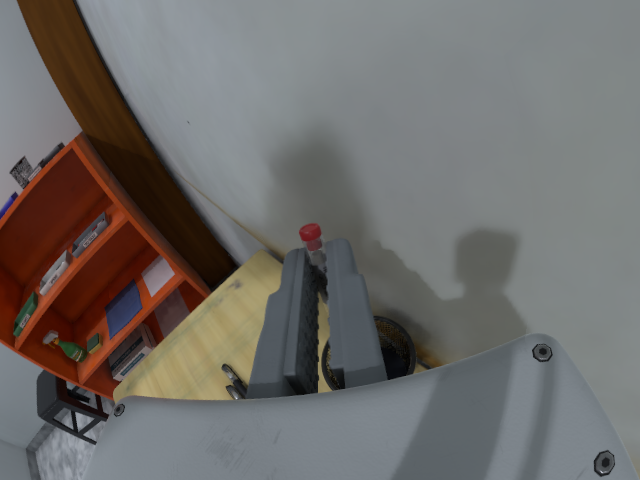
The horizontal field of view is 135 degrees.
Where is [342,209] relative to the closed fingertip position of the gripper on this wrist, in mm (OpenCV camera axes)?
(16, -26, 56)

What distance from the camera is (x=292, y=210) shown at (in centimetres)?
28.1

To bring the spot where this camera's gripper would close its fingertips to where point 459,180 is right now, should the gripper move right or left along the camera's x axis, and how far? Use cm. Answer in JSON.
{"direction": "right", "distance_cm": 6.0}

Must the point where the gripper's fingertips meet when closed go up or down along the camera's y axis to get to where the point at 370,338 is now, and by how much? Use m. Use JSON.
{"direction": "down", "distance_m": 0.023}

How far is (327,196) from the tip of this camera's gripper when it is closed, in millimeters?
70

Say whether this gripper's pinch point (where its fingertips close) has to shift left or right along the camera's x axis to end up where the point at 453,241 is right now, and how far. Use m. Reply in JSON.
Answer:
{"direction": "right", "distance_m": 0.071}

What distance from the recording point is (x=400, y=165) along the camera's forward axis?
5.01 inches

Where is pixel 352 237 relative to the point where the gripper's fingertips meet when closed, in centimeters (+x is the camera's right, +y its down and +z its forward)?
(2.6, -0.5, 7.6)

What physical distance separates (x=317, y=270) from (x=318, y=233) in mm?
18

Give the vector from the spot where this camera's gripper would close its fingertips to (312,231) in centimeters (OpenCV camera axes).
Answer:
(-0.4, -0.7, -3.3)

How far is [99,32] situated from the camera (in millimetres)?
422

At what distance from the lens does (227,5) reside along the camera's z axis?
117 mm

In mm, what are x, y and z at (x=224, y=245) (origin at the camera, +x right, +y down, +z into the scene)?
(-511, 29, 1394)

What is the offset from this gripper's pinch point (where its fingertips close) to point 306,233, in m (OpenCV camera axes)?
(-0.007, -0.006, -0.032)

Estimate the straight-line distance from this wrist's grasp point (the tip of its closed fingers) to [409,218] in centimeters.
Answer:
5.3

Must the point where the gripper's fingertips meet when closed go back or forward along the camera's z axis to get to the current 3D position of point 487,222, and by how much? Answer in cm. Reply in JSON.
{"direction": "back", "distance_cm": 3.8}

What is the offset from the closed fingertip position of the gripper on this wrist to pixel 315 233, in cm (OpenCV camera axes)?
(-0.3, -0.6, -3.2)

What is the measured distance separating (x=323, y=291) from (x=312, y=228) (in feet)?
0.104

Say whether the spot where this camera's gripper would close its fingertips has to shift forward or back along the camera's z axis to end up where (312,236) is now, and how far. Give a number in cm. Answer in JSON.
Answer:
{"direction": "back", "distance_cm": 3.2}
